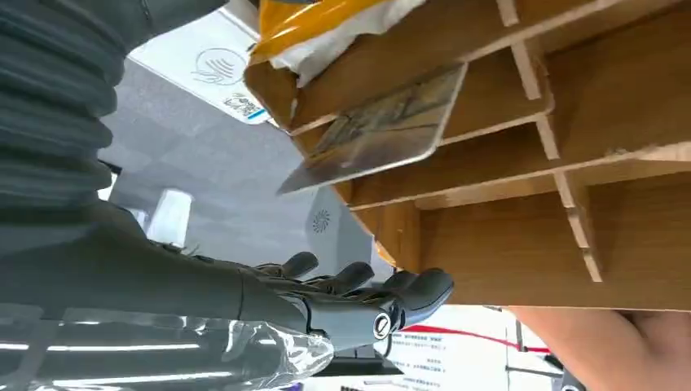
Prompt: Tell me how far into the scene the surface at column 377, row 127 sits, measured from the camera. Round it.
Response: Approximately 11 cm

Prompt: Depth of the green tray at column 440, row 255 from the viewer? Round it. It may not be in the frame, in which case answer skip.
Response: skip

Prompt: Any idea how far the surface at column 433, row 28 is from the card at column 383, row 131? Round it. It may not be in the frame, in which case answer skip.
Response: Approximately 4 cm

